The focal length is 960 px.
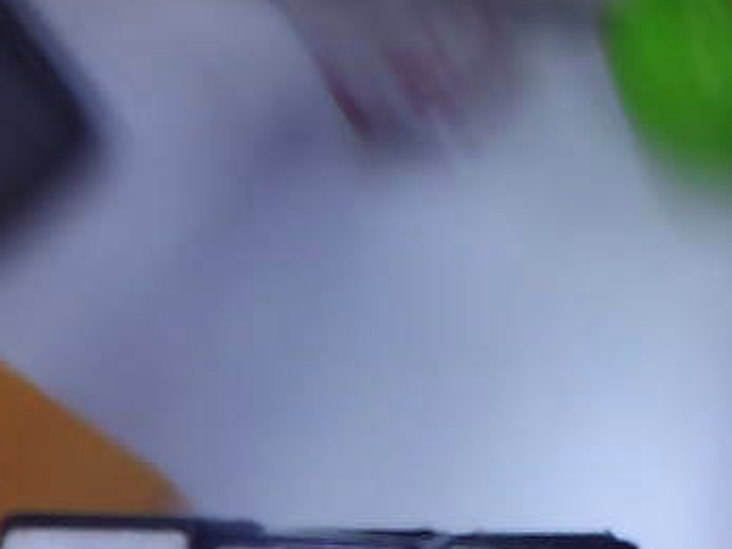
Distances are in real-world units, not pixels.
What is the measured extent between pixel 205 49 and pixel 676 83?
0.261 m

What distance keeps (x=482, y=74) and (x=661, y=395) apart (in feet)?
0.472

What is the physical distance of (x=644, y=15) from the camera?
29.6 centimetres

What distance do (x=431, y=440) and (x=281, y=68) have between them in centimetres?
20.8

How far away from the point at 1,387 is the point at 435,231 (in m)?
0.163

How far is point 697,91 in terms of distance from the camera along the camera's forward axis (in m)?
0.285

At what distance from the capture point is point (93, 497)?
0.993 feet

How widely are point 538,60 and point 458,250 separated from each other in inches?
3.77

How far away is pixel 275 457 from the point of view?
33.7 centimetres

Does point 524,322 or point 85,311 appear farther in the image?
point 85,311

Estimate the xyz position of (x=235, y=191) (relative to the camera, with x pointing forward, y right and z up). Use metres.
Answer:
(0.415, -0.056, 0.036)

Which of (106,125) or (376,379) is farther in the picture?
(106,125)

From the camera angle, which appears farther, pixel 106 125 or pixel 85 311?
pixel 106 125

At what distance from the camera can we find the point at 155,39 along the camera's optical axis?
0.494 meters

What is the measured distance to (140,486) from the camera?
0.318 metres

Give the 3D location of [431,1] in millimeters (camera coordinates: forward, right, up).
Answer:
(336, 23, 97)

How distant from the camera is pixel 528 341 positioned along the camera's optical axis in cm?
32.5

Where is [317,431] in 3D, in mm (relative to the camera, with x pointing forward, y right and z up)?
(337, -17, -54)

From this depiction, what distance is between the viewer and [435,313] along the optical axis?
345mm

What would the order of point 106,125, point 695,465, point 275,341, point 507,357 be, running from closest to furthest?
point 695,465 < point 507,357 < point 275,341 < point 106,125

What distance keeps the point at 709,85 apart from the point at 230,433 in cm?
20.1

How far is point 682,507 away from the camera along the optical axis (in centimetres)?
27.8

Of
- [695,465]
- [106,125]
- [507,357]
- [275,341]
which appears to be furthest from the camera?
[106,125]
